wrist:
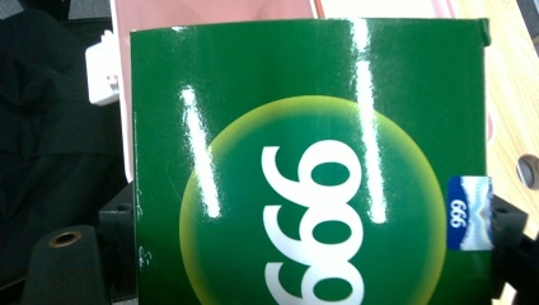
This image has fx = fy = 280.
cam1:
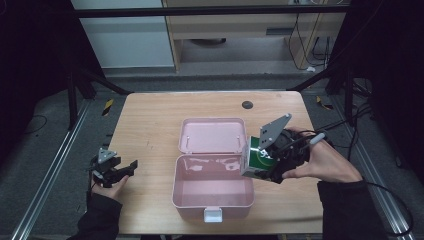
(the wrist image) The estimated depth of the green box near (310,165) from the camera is 62 mm.
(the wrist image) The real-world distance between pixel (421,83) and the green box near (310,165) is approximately 31 mm.
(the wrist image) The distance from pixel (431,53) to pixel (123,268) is 92 mm.
